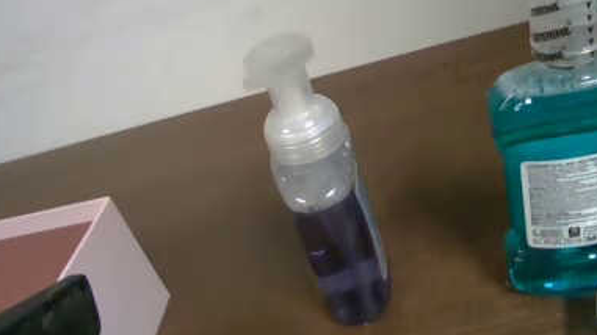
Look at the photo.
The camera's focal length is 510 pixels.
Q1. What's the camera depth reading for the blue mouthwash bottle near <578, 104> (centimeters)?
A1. 21.6

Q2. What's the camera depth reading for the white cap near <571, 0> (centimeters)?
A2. 19.6

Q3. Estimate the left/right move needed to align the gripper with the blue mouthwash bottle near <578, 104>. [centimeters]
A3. 10.1 to the right

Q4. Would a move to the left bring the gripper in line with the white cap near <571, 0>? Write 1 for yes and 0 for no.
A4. 0

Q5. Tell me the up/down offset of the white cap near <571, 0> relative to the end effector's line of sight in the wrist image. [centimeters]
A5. 3.1 up

